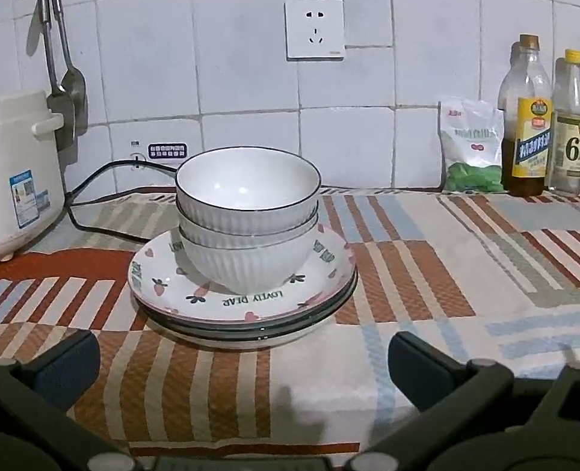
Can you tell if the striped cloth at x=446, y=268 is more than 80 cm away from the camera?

nope

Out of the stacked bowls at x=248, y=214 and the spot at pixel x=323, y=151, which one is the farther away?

The farther one is the spot at pixel x=323, y=151.

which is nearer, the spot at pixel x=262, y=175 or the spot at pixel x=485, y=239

The spot at pixel x=262, y=175, I think.

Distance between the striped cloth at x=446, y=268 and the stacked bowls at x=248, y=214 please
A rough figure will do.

My estimate is 25 cm.

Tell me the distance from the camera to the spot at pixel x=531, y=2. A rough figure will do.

The spot at pixel x=531, y=2 sits about 61 cm away.

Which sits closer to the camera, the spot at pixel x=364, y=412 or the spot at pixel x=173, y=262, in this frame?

The spot at pixel x=364, y=412 is nearer.

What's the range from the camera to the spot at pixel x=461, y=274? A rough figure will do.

Around 45 cm.

